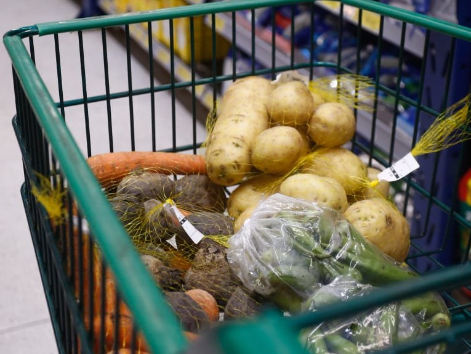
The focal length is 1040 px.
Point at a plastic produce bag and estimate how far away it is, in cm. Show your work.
Location: (314, 257)
Edges: (236, 233), (445, 304)
Apparent span = √((445 − 236)² + (304 − 233)²) = 221 px
Physical span ≈ 27.0 cm
Depth = focal length × physical span / apparent span = 1040 × 27.0 / 221 = 127.1 cm
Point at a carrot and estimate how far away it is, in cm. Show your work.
Location: (143, 161)
Edges: (90, 167), (204, 163)
Apparent span = √((204 − 90)² + (167 − 163)²) = 114 px
Physical span ≈ 16.0 cm
Depth = focal length × physical span / apparent span = 1040 × 16.0 / 114 = 146.0 cm
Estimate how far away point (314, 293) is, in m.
1.255
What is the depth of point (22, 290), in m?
2.032
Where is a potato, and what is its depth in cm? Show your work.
Location: (234, 140)
Edges: (218, 184), (249, 101)
Apparent span = √((249 − 218)² + (184 − 101)²) = 89 px
Physical span ≈ 12.1 cm
Depth = focal length × physical span / apparent span = 1040 × 12.1 / 89 = 141.4 cm
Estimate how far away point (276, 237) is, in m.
1.280
